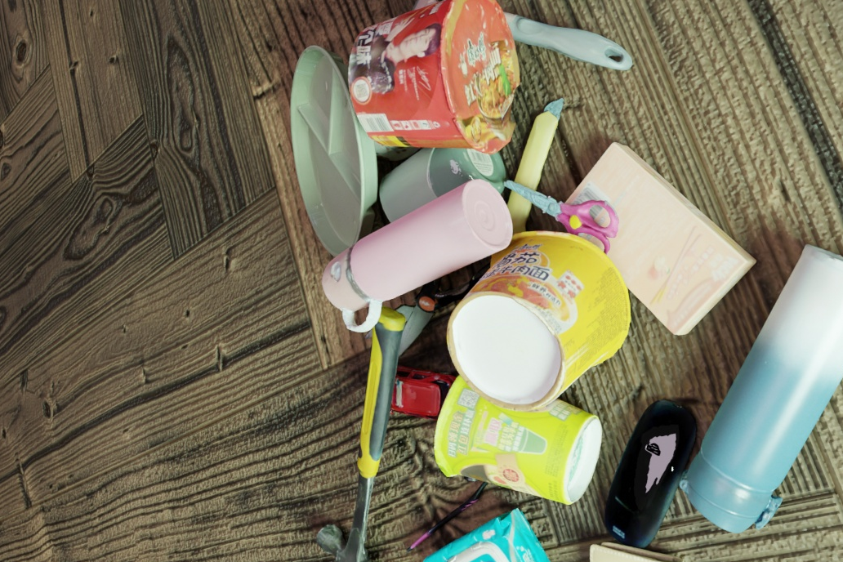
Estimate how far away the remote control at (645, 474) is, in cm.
64.0
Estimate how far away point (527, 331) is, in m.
0.59
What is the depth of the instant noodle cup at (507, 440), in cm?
67.6
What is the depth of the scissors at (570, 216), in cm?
67.4
